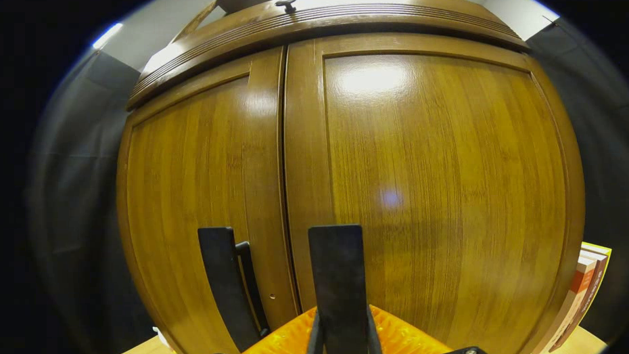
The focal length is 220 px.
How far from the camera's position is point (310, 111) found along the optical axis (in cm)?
14.8

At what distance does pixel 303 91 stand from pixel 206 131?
0.09 meters

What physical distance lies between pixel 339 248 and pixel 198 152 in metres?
0.15

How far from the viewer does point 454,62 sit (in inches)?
5.23

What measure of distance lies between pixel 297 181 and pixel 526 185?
0.592ft

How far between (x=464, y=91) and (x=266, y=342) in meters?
0.23

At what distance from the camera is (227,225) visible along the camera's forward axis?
15.6 cm

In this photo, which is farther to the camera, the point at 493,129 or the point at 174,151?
the point at 174,151

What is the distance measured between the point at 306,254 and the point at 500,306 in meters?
0.18

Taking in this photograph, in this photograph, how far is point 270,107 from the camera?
154mm

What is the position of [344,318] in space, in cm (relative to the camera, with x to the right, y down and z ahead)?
(1.5, 9.1, 9.9)

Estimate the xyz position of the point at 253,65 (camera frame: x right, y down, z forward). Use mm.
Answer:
(-57, -114, 165)

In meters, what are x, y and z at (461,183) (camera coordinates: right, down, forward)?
(0.100, 0.002, 0.124)

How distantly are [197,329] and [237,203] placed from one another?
18.2cm

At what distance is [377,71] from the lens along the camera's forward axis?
0.14 m

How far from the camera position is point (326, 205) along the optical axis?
13.9 centimetres

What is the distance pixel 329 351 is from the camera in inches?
3.72

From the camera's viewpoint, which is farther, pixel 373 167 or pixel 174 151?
pixel 174 151

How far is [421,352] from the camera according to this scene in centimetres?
5.5

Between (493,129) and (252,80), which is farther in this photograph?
(252,80)

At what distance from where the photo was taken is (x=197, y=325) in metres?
0.16
